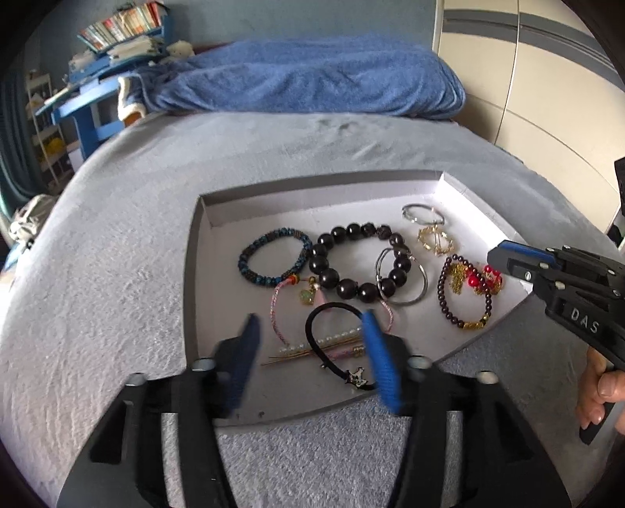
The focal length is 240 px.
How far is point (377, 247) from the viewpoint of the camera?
0.210m

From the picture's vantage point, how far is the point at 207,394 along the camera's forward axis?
6.2 centimetres

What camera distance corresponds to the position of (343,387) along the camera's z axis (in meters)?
0.124

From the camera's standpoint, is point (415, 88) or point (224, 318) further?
point (415, 88)

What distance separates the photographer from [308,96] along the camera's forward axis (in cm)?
70.9

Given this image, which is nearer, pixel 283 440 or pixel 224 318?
pixel 283 440

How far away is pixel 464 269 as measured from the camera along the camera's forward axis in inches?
7.43

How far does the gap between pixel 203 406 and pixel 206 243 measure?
0.157m

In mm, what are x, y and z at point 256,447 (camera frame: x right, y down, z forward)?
(-30, 101, 97)

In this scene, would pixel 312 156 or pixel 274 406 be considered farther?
pixel 312 156

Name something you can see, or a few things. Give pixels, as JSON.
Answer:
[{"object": "black hair tie", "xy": [335, 344]}]

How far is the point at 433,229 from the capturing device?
0.740 ft

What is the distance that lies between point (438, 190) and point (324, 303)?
0.772ft

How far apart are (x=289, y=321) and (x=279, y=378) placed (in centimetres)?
4.1

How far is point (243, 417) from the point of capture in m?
0.108

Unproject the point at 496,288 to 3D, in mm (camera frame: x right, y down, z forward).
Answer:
(165, 27, 168)

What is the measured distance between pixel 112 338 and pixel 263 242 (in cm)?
15.3

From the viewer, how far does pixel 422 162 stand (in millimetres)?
398
